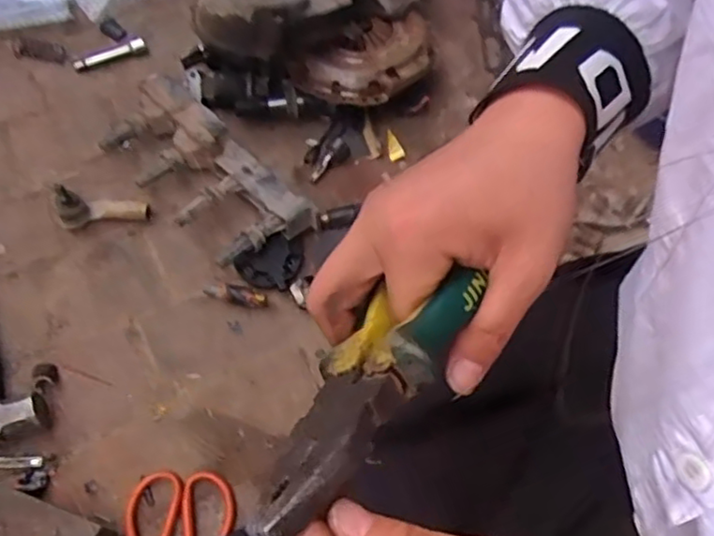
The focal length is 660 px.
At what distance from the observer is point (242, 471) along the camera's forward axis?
2.331ft

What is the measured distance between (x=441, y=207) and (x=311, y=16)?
61.5 cm

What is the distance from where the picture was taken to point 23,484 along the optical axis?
26.13 inches

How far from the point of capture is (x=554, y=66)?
0.959 ft

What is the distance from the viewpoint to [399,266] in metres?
0.260

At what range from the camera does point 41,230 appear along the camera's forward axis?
32.03 inches

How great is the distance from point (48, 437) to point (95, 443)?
0.048 m

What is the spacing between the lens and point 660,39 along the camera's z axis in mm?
317

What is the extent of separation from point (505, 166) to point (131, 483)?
22.75 inches

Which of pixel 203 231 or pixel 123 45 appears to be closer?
pixel 203 231

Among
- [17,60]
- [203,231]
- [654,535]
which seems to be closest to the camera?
[654,535]

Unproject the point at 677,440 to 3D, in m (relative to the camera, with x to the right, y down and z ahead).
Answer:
(0.113, 0.061, 0.233)

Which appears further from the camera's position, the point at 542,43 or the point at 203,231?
the point at 203,231

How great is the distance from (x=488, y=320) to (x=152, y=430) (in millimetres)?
557

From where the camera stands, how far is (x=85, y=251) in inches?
31.93

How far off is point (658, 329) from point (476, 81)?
0.767 metres

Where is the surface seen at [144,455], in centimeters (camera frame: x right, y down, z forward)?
(-22.6, 20.0, 70.5)

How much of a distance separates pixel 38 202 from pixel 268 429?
41.3 centimetres

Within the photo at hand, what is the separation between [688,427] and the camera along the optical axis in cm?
22.7

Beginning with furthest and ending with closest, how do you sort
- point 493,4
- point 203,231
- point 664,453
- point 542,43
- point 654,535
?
point 493,4
point 203,231
point 542,43
point 654,535
point 664,453

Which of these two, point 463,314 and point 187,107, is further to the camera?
point 187,107

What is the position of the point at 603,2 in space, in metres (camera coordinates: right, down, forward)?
(0.115, -0.123, 0.308)

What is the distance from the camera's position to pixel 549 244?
10.51 inches
